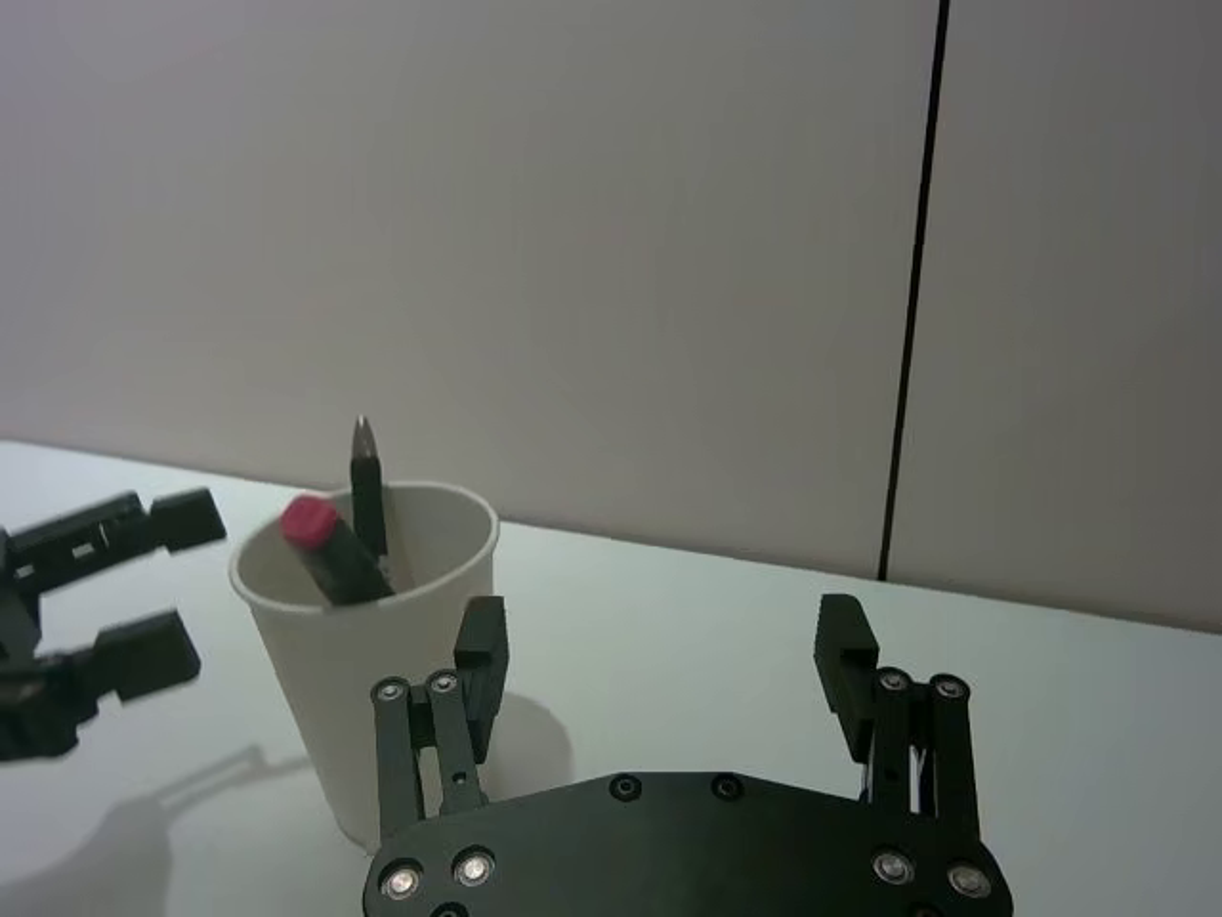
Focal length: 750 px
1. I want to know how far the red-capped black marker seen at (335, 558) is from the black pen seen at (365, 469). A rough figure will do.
Just about 9 cm.
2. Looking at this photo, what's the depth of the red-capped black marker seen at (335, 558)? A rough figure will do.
Looks like 20 cm.
